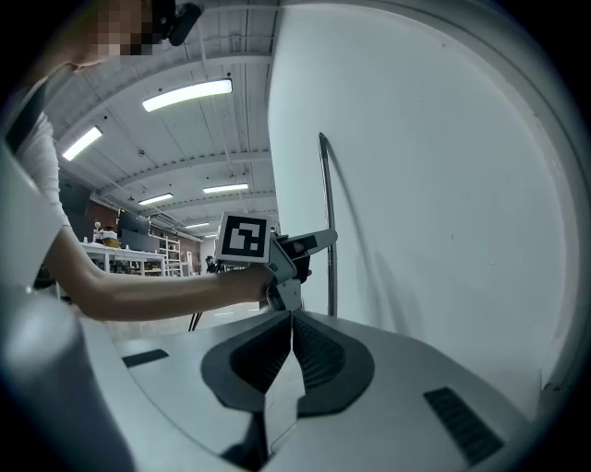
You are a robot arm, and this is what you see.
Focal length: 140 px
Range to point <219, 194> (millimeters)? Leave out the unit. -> 4510
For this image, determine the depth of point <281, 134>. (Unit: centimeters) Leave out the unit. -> 92
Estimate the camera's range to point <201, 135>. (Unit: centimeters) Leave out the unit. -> 210
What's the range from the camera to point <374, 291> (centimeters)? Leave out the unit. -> 26
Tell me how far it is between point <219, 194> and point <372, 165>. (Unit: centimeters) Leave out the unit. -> 531
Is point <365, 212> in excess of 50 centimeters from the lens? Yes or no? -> no
